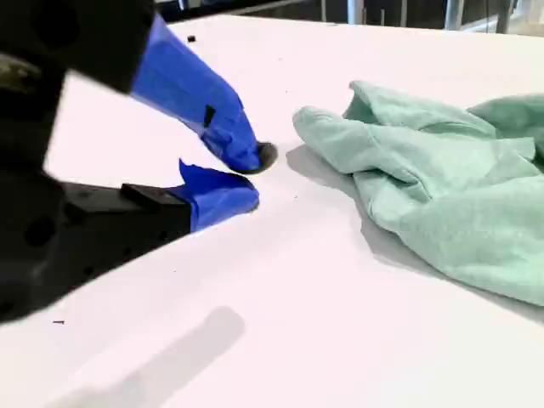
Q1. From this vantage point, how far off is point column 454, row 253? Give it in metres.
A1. roughly 0.147 m

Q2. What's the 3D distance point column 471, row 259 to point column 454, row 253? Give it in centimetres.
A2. roughly 0.6 cm

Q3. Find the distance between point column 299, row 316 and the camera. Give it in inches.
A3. roughly 5.4 in

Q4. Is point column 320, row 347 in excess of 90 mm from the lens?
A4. yes

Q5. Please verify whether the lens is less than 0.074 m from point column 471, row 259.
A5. no

